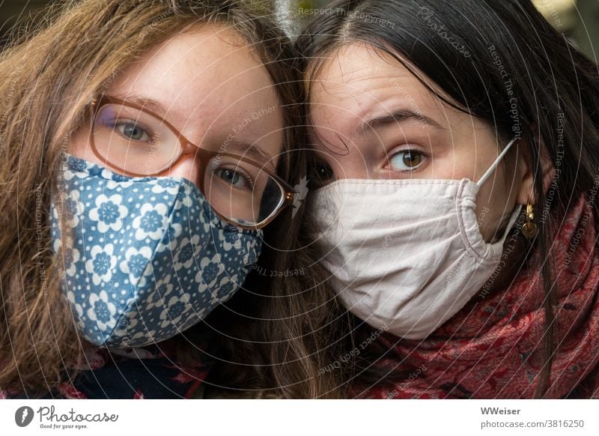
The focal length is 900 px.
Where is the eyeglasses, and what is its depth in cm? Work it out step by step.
Position in the image: (168, 147)
Edges: (91, 117), (284, 207)
Size in pixels = sqrt((284 - 91)^2 + (207 - 117)^2) = 213 px
Physical size: about 13.2 cm
Depth = focal length * physical size / size in pixels = 900 * 13.2 / 213 = 55.8 cm
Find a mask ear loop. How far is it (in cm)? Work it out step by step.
Position in the image: (496, 162)
Edges: (478, 185), (515, 138)
Size in pixels = sqrt((515 - 478)^2 + (185 - 138)^2) = 60 px
Physical size: about 4.0 cm
Depth = focal length * physical size / size in pixels = 900 * 4.0 / 60 = 60.0 cm
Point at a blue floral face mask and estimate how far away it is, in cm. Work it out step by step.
Position in the image: (143, 255)
Edges: (52, 219), (236, 289)
Size in pixels = sqrt((236 - 52)^2 + (289 - 219)^2) = 197 px
Physical size: about 12.0 cm
Depth = focal length * physical size / size in pixels = 900 * 12.0 / 197 = 54.8 cm
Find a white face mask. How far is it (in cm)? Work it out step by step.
Position in the image: (406, 248)
Edges: (320, 239), (500, 258)
Size in pixels = sqrt((500 - 320)^2 + (258 - 239)^2) = 181 px
Physical size: about 12.1 cm
Depth = focal length * physical size / size in pixels = 900 * 12.1 / 181 = 60.2 cm
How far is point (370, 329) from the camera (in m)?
0.64
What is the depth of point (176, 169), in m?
0.55
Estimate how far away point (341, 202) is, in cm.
60.6
